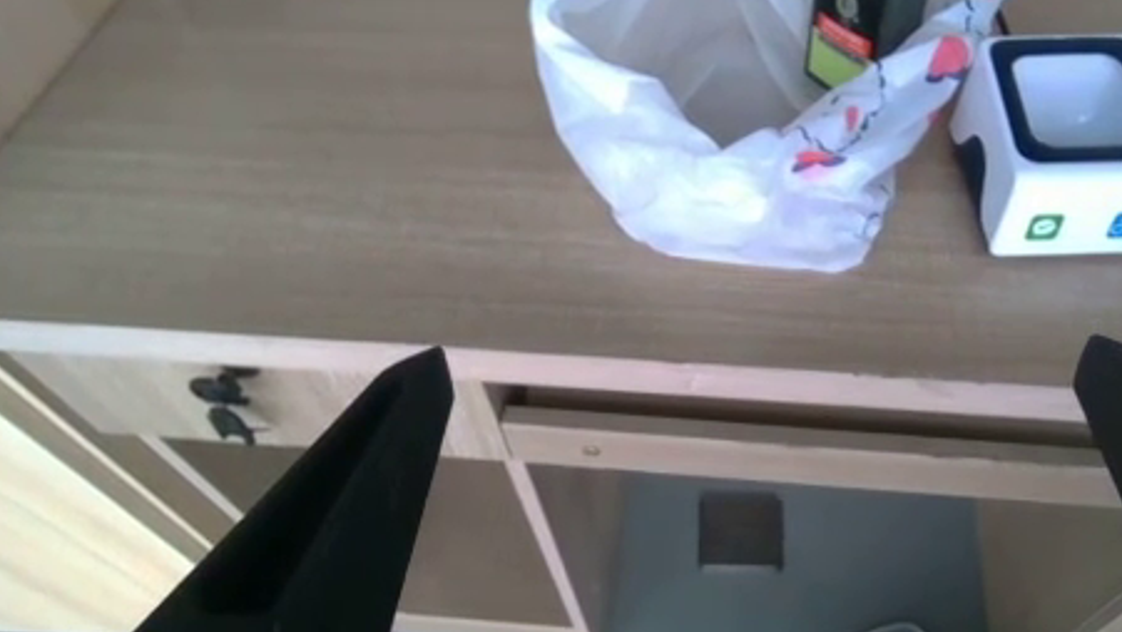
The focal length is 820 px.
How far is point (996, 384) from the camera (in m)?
0.40
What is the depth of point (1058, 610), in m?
0.82
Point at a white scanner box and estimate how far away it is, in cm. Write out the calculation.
Pixel: (1063, 133)
Edges: (1068, 39), (1073, 253)
Size in pixels = sqrt((1073 - 1068)^2 + (253 - 39)^2) = 214 px
Actual size: about 11.8 cm
Distance = focal length * actual size / size in pixels = 820 * 11.8 / 214 = 45.2 cm
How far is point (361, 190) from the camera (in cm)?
47.0
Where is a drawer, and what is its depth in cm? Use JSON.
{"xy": [133, 399], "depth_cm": 50.6}
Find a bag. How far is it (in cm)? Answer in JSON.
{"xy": [737, 162], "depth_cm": 37.9}
